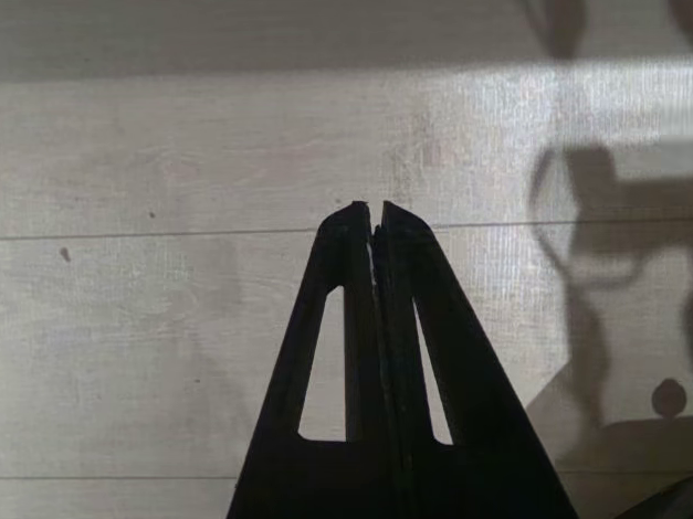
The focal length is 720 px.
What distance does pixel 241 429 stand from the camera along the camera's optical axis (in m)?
0.569

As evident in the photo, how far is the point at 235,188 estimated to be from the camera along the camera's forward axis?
561mm

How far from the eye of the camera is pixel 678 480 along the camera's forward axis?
1.857 ft

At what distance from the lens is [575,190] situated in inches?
21.91

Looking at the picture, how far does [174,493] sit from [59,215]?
0.240 meters

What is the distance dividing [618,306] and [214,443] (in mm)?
331

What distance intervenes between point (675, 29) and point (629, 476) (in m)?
0.342

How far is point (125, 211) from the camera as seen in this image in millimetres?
563

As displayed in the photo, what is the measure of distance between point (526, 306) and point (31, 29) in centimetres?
44.5

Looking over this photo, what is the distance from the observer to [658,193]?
0.556 metres

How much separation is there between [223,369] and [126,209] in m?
0.149

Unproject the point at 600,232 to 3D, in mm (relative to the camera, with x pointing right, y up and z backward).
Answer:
(194, 21, -558)

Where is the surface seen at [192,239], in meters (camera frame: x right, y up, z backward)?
(-0.121, 0.017, -0.563)

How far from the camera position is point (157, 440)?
1.869 ft

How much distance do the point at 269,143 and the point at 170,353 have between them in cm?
18.4

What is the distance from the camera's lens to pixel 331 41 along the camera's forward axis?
55.4 centimetres

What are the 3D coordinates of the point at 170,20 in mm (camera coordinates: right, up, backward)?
(-137, 188, -556)

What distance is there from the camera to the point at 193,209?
0.562 m
